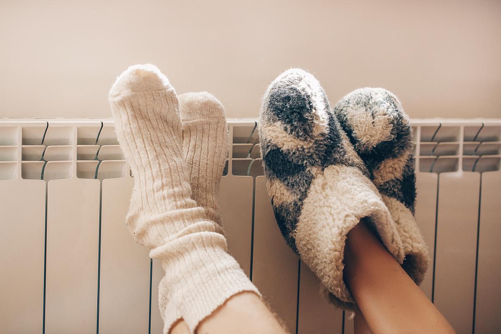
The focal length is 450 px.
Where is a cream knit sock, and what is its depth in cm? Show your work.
Pixel: (204, 148)
Endpoints: (199, 92), (221, 231)
Size in the image = sqrt((221 - 199)^2 + (231 - 92)^2) = 141 px
Actual size ≈ 20.0 cm
Distance from the camera = focal length * actual size / size in the image = 450 * 20.0 / 141 = 63.8 cm
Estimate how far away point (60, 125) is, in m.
0.594
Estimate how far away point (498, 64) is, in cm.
77.6
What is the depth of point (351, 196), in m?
0.542
